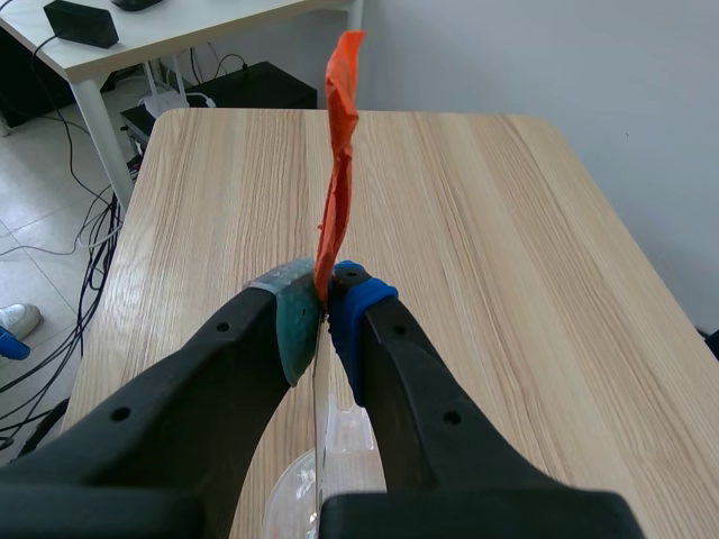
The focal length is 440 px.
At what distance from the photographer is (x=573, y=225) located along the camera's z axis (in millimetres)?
549

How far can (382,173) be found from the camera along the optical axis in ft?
1.911

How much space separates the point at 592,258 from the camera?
514mm

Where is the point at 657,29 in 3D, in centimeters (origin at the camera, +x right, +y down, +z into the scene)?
(49.8, -40.6, 74.1)

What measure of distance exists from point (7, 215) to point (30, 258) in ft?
0.835

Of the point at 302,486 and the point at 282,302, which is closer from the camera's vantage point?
the point at 282,302

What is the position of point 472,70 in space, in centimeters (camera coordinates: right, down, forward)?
(26.0, -48.5, 107.4)

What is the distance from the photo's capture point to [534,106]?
3.206 ft

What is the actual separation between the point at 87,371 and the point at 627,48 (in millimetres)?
957

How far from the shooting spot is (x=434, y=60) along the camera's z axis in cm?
116.0

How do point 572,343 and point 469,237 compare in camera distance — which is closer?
point 572,343

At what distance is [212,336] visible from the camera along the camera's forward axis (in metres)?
0.082

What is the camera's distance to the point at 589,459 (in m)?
0.361

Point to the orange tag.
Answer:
[338,167]

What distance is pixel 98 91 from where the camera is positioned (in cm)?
74.2

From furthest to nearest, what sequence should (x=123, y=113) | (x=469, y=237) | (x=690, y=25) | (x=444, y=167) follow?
(x=123, y=113) > (x=690, y=25) > (x=444, y=167) > (x=469, y=237)

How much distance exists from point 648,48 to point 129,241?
2.891 ft

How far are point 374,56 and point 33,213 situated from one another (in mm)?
1300
